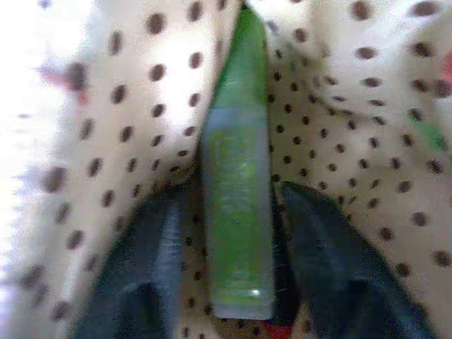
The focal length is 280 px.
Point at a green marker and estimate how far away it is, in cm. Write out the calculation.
Location: (237, 198)
Edges: (231, 50), (241, 318)
Apparent size = sqrt((241 - 231)**2 + (318 - 50)**2) = 268 px
Real size ~ 8.9 cm
Depth = focal length * real size / apparent size = 280 * 8.9 / 268 = 9.3 cm
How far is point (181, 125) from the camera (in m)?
0.084
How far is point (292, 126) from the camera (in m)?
0.107
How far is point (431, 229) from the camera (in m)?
0.072
